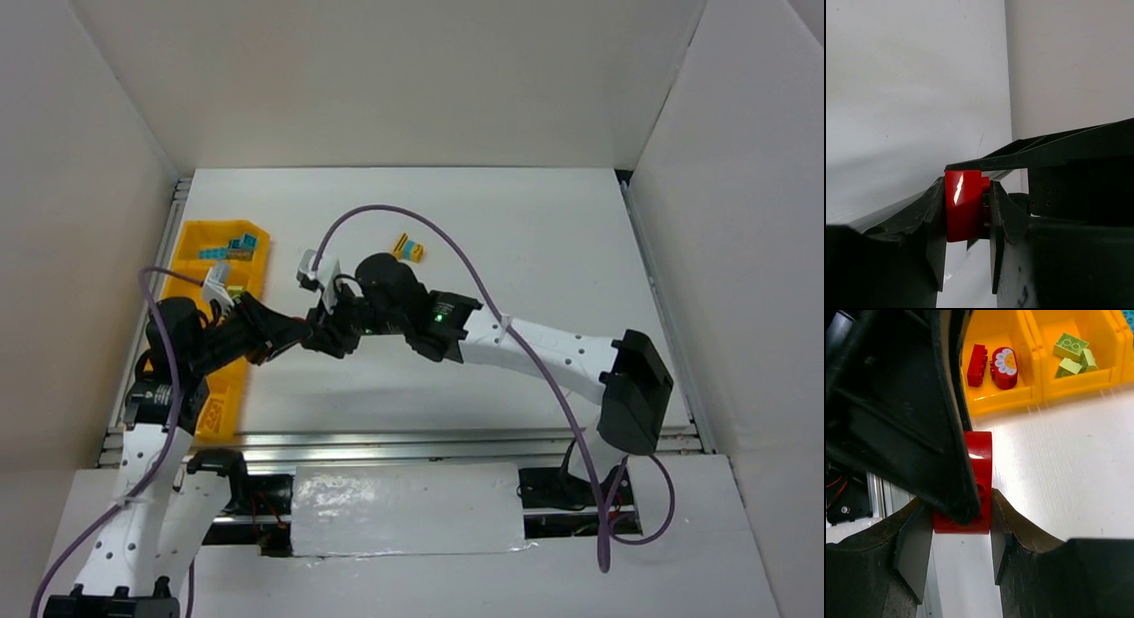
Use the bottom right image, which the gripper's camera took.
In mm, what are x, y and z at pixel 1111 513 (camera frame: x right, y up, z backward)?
(185, -69, -360)

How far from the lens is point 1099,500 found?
14.43 inches

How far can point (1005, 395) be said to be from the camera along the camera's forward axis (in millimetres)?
380

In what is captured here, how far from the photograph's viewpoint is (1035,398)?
0.386 m

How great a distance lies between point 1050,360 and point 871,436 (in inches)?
16.05

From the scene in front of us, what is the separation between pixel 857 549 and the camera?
6.0 centimetres

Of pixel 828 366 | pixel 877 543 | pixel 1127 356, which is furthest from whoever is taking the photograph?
pixel 1127 356

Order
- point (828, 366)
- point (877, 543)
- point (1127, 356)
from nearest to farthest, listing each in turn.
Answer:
point (877, 543)
point (828, 366)
point (1127, 356)

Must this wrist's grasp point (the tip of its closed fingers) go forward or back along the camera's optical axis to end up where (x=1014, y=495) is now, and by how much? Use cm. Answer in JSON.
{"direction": "forward", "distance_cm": 22.8}

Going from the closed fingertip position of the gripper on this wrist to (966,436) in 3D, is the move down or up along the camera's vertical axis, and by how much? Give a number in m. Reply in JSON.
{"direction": "up", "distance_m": 0.032}

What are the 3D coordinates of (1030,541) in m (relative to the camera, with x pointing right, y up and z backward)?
(0.015, -0.023, -0.074)

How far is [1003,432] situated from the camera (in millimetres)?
409

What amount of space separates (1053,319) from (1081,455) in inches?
10.14

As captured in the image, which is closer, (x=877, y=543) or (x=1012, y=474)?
(x=877, y=543)

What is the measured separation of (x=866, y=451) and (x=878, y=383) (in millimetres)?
29

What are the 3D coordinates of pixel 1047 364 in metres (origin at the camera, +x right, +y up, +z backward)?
(0.096, 0.141, -0.360)

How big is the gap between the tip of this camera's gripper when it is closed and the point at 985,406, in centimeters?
26.1

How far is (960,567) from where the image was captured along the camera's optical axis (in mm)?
352

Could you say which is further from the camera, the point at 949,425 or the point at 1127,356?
the point at 1127,356

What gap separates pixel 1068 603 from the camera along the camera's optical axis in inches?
1.45

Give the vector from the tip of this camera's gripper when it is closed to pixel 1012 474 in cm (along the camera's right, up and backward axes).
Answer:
(6.0, 0.2, -23.8)

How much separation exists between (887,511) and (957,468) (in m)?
0.326

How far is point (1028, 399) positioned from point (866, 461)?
12.71 inches

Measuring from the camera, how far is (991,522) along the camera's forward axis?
0.433 feet

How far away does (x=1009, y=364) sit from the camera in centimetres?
40.5

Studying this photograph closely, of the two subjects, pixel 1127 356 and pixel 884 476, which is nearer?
pixel 884 476
